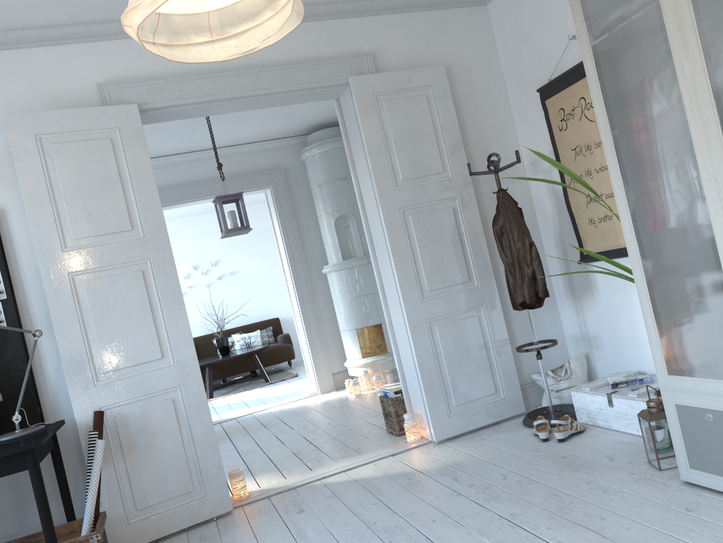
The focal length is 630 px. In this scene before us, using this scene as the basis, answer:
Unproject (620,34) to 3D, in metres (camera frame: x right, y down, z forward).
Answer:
(2.04, -1.95, 4.94)

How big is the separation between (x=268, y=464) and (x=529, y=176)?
8.84 ft

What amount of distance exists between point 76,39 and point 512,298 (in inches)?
115

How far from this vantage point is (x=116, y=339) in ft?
10.9

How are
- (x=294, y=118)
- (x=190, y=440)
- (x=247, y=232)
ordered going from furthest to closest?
1. (x=294, y=118)
2. (x=247, y=232)
3. (x=190, y=440)

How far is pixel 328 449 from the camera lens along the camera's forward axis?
440 cm

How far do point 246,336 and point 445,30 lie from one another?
6813mm

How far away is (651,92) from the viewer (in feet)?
15.5

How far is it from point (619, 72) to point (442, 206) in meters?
2.21

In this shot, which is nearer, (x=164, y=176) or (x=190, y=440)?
(x=190, y=440)

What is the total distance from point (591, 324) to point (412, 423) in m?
1.31

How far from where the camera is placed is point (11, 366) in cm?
322

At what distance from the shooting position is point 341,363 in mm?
6955

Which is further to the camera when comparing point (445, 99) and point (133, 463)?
point (445, 99)

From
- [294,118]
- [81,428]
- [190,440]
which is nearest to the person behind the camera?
[81,428]

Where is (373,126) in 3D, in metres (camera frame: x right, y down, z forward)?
(0.08, -0.98, 3.90)

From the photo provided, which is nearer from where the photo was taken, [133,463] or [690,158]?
[133,463]

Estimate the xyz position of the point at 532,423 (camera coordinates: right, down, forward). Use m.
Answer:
(1.03, 0.85, 3.78)

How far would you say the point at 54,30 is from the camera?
3.37 m

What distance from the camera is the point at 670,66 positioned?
4778 mm

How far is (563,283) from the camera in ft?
13.8

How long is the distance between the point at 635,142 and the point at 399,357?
8.31ft

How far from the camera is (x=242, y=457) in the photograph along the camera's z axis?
478 cm
